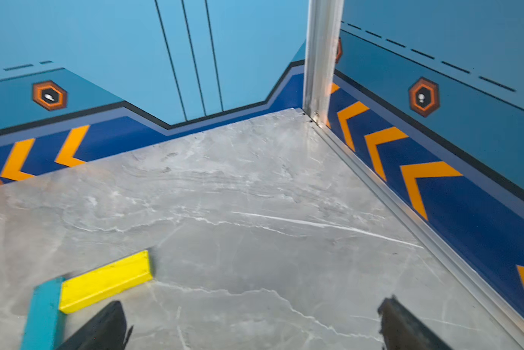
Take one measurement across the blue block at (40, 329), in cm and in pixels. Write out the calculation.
Physical span ~ 3.8 cm
Edges: (25, 326), (62, 335)
Span in the image = sqrt((62 - 25)**2 + (335 - 326)**2) = 38 px
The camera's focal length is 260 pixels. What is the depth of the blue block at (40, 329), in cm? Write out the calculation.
Depth = focal length * physical span / span in the image = 260 * 3.8 / 38 = 26.0 cm
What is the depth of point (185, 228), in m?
0.337
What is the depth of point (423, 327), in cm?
7.7
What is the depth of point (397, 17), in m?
0.338
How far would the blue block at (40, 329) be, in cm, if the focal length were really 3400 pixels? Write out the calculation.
Depth = focal length * physical span / span in the image = 3400 * 3.8 / 38 = 340.0 cm
